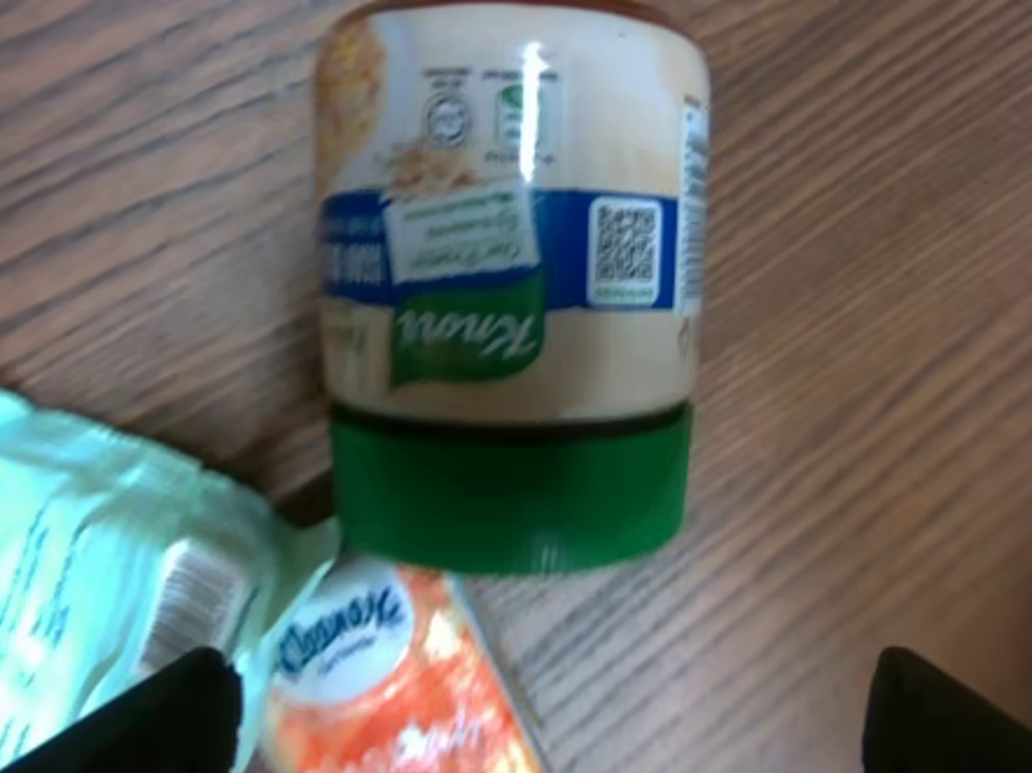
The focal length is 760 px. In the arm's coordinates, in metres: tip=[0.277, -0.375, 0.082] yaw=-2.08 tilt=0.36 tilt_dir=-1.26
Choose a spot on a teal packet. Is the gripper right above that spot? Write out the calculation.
Teal packet: pixel (85, 559)
Where the gripper would land: (444, 495)
Gap right in the picture ~ -0.071 m
Gap up in the picture ~ -0.002 m
Picture right, in the arm's axes = (cos(yaw), sin(yaw)) = (cos(-2.08), sin(-2.08)) = (-0.487, -0.873)
Picture up, in the arm's axes = (-sin(yaw), cos(yaw)) = (0.873, -0.487)
Move = gap right * picture right + gap up * picture up = -0.071 * (-0.487, -0.873) + (-0.002) * (0.873, -0.487) = (0.033, 0.063) m
Target = tip + move = (0.277, -0.375) + (0.033, 0.063) = (0.310, -0.312) m
Distance to move = sqrt(0.033**2 + 0.063**2) = 0.071 m
Lined up (within 0.02 m)? 0.071 >= 0.02, so no
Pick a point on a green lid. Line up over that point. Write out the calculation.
Green lid: pixel (479, 503)
Where the gripper would land: (444, 495)
Gap right in the picture ~ -0.004 m
Gap up in the picture ~ 0.019 m
Picture right, in the arm's axes = (cos(yaw), sin(yaw)) = (cos(-2.08), sin(-2.08)) = (-0.487, -0.873)
Picture up, in the arm's axes = (-sin(yaw), cos(yaw)) = (0.873, -0.487)
Move = gap right * picture right + gap up * picture up = -0.004 * (-0.487, -0.873) + 0.019 * (0.873, -0.487) = (0.019, -0.006) m
Target = tip + move = (0.277, -0.375) + (0.019, -0.006) = (0.296, -0.381) m
Distance to move = sqrt(0.019**2 + (-0.006)**2) = 0.01992 m
Lined up to begin with (within 0.02 m)? 0.01992 < 0.02, so yes
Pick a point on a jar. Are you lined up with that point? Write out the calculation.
Jar: pixel (517, 113)
Where the gripper would land: (444, 495)
Gap right in the picture ~ 0.002 m
Gap up in the picture ~ 0.073 m
Picture right, in the arm's axes = (cos(yaw), sin(yaw)) = (cos(-2.08), sin(-2.08)) = (-0.487, -0.873)
Picture up, in the arm's axes = (-sin(yaw), cos(yaw)) = (0.873, -0.487)
Move = gap right * picture right + gap up * picture up = 0.002 * (-0.487, -0.873) + 0.073 * (0.873, -0.487) = (0.063, -0.037) m
Target = tip + move = (0.277, -0.375) + (0.063, -0.037) = (0.340, -0.412) m
Distance to move = sqrt(0.063**2 + (-0.037)**2) = 0.073 m
Lined up (within 0.02 m)? 0.073 >= 0.02, so no
